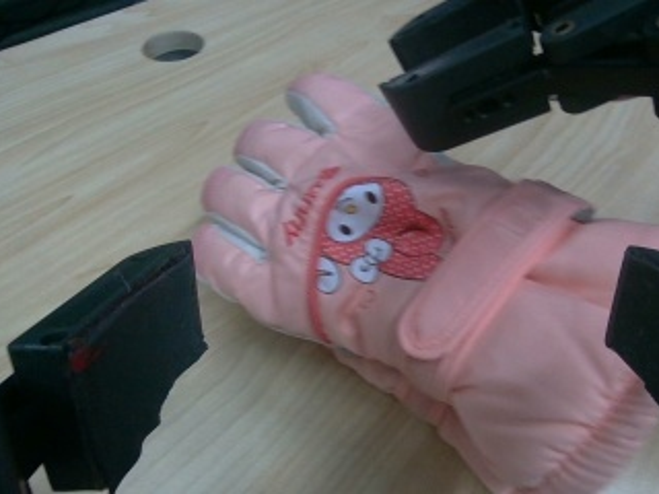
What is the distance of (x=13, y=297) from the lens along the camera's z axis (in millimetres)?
237

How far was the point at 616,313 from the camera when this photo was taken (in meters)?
0.087

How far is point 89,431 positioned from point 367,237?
11.4cm

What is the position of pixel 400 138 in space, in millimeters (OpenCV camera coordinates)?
(28, -43, 176)

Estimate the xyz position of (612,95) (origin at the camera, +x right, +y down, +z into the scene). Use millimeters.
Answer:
(64, -35, 97)

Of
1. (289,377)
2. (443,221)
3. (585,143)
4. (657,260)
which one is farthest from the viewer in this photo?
(585,143)

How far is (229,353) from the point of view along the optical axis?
0.216m

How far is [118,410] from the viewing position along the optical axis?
0.069 meters

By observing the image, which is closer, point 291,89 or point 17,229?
point 291,89

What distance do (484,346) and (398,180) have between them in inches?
2.61

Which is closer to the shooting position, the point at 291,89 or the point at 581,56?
the point at 581,56

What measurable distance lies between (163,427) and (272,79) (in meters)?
0.262

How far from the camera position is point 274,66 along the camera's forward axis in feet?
1.190

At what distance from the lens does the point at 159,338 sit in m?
0.079

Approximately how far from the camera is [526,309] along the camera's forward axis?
5.14 inches

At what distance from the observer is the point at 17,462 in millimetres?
60

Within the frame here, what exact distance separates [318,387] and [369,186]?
0.318ft

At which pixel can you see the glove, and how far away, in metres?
[379, 268], 0.159 metres
